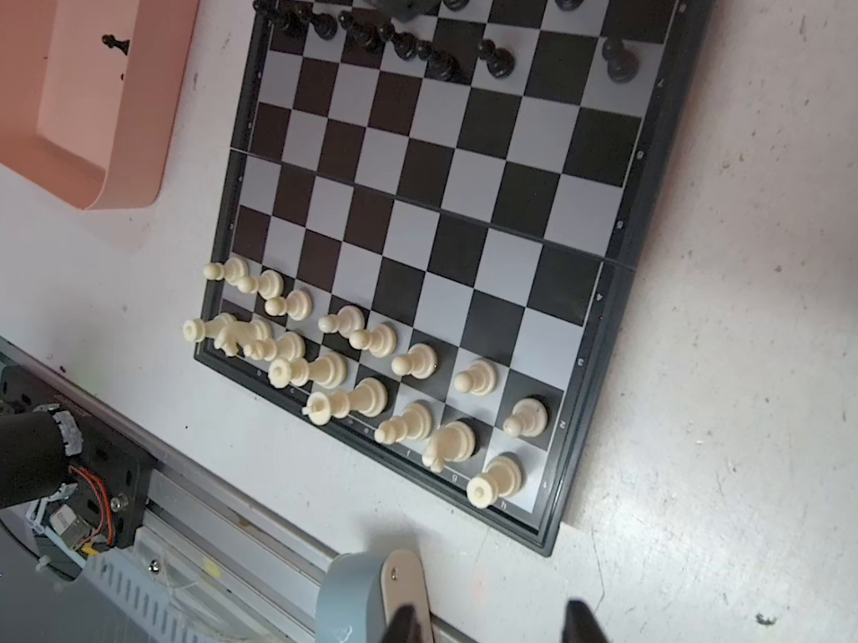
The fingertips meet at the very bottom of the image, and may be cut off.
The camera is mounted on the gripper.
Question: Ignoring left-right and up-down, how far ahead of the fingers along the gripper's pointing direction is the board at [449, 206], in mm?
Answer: roughly 200 mm

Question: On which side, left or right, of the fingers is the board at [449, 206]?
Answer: left

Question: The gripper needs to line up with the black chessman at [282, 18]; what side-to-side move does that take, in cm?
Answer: 10.7 cm left

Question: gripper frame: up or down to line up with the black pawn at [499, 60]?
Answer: up

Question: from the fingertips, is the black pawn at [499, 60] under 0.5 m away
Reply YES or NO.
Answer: YES

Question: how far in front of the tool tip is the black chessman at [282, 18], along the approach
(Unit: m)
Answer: roughly 0.282 m

